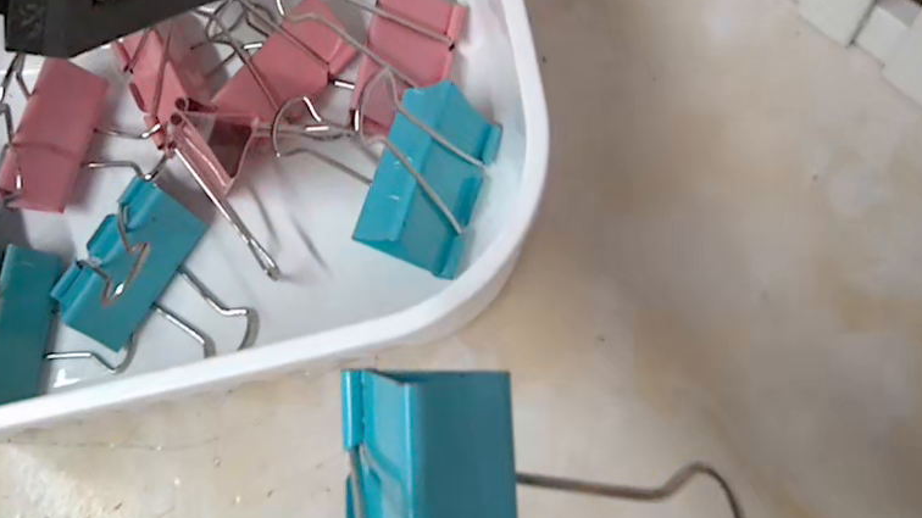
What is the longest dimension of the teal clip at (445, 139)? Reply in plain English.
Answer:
I'd put the teal clip at (445, 139) at 0.053 m.
